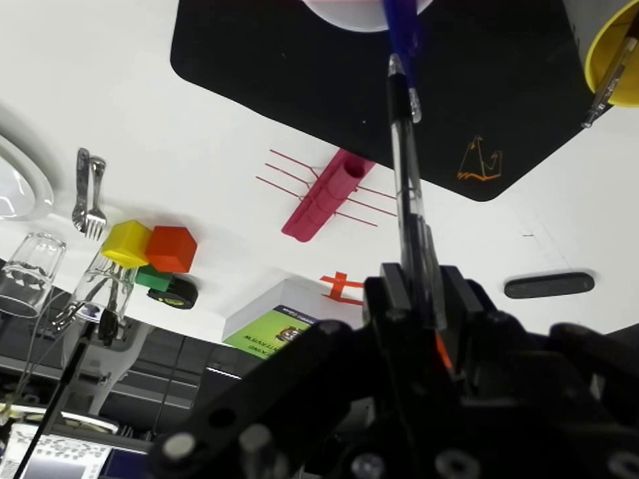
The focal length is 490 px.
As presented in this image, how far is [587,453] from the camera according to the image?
0.245 ft

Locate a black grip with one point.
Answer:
(399, 100)

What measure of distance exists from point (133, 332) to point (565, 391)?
7.506 ft

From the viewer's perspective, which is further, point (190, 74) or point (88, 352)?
point (88, 352)

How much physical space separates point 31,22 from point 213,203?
27.4 centimetres

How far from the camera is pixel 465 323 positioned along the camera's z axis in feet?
0.435

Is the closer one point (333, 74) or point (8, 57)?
point (333, 74)

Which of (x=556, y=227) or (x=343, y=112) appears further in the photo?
(x=556, y=227)

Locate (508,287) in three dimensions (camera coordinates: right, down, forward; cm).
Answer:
(27.6, 7.0, 69.0)

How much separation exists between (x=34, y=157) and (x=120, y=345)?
168.9 cm

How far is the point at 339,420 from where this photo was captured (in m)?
0.119

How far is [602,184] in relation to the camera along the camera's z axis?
49.7cm

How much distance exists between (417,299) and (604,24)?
21.9cm

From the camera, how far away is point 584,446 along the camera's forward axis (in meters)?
0.076

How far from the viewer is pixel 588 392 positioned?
9.1cm

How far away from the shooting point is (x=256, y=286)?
82.5cm

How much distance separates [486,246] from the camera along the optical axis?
622 mm

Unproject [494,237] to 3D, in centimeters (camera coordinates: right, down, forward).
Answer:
(22.2, -0.3, 60.3)
